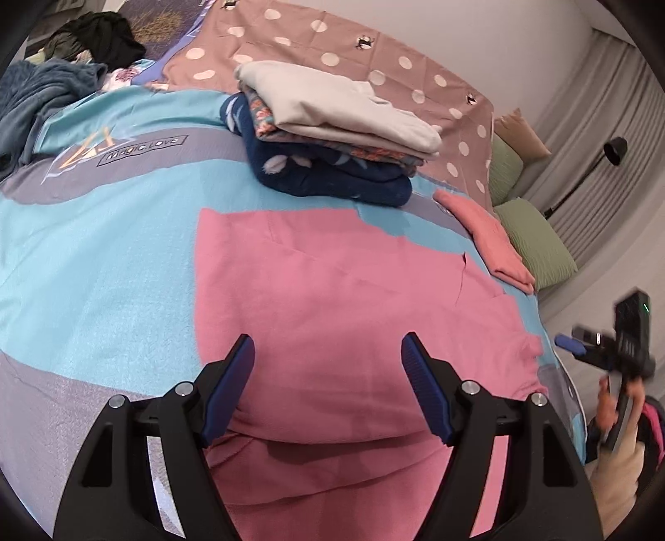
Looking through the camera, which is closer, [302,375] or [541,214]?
[302,375]

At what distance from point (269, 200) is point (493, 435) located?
0.822 feet

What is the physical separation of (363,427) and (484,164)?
131.2cm

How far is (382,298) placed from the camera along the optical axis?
8.34 inches

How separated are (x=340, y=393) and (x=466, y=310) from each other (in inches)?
7.68

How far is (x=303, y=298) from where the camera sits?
0.18 meters

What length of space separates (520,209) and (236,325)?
1491mm

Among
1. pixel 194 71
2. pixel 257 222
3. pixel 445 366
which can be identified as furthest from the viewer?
pixel 194 71

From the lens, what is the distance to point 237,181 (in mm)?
244

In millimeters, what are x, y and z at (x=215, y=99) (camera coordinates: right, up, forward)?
(-261, 394, 448)

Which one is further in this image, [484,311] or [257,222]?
[484,311]

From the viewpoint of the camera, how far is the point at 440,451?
0.447ft

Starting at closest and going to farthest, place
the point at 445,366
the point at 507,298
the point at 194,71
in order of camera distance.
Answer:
the point at 445,366
the point at 507,298
the point at 194,71

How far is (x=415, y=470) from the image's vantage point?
4.82 inches

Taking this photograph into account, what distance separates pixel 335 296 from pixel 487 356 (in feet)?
0.61

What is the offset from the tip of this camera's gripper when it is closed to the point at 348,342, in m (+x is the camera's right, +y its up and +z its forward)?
(0.013, -0.013, 0.040)

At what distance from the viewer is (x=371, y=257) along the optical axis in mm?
245

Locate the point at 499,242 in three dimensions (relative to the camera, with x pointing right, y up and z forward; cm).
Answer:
(34.5, 5.8, 43.6)

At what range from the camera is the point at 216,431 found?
0.06 meters

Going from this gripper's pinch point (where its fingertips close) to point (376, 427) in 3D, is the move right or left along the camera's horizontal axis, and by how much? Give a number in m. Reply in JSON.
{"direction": "right", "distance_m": 0.029}

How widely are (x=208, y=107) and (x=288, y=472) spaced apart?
62.4 centimetres

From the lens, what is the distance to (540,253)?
900 millimetres

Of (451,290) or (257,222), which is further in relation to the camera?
(451,290)

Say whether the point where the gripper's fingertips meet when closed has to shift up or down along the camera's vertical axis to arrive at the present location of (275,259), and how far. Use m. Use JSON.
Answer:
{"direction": "up", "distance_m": 0.044}

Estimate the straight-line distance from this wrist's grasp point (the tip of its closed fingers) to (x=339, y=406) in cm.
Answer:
4.5

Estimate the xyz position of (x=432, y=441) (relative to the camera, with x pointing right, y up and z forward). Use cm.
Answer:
(7.3, -12.0, 14.1)

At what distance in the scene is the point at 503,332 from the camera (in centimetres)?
27.1
